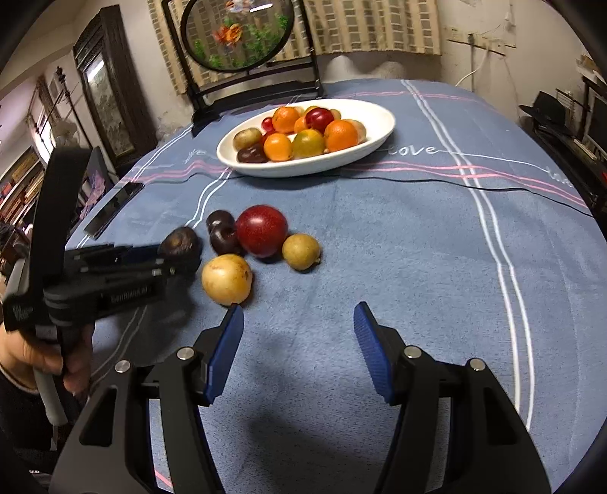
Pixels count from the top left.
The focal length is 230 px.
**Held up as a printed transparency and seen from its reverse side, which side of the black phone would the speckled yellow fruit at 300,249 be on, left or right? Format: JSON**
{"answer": "left"}

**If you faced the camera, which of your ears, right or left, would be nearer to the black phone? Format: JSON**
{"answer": "right"}

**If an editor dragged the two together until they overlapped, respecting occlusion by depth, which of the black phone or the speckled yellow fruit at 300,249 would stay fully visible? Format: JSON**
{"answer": "the speckled yellow fruit"}

